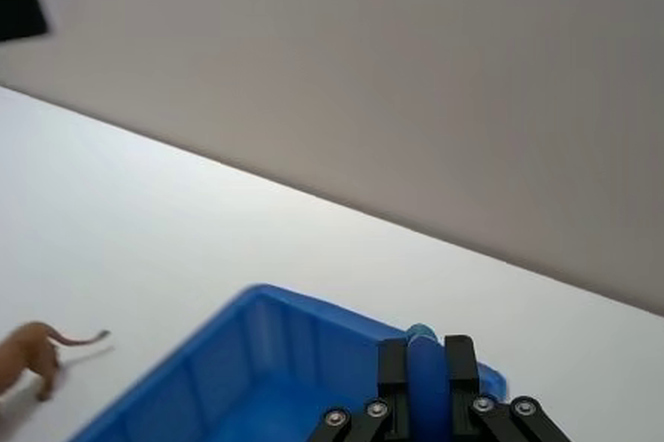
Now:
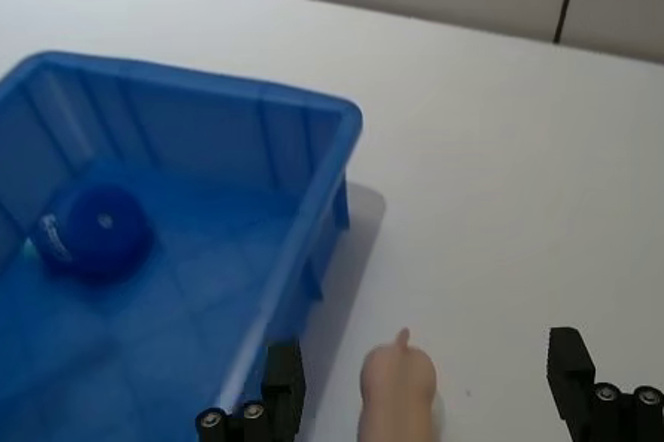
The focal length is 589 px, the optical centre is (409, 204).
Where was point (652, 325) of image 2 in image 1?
out of view
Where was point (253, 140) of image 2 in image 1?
hidden
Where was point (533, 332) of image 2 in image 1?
out of view
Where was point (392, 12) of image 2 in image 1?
[535, 270]
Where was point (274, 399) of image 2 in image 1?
on the gripper
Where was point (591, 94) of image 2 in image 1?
out of view
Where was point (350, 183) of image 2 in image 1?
hidden
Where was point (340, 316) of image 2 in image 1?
out of view
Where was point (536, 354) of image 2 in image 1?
out of view
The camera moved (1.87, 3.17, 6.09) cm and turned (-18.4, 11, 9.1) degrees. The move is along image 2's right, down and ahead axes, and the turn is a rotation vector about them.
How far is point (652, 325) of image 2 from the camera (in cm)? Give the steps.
Same point in image 1: out of view, so can't triangulate
Depth: about 29.6 cm
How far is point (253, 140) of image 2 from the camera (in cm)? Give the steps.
Same point in image 1: hidden, so can't triangulate
Depth: about 30.5 cm
